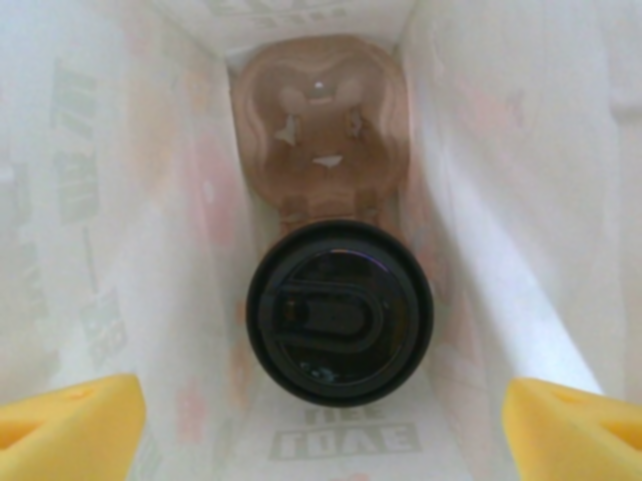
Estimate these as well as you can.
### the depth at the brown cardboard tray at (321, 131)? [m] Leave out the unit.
0.260

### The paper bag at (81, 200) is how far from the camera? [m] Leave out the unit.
0.114

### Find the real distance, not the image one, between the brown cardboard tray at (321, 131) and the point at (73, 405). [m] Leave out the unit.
0.219

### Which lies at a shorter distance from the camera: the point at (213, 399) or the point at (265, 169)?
point at (213, 399)

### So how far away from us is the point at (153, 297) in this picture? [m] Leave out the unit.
0.149

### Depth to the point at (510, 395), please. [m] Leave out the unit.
0.091

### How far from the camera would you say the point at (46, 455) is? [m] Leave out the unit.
0.064

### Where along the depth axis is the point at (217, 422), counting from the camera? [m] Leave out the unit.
0.190

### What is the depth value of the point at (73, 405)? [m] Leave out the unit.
0.074

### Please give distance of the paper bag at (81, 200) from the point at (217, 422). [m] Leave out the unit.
0.126

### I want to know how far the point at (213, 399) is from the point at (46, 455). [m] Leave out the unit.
0.133

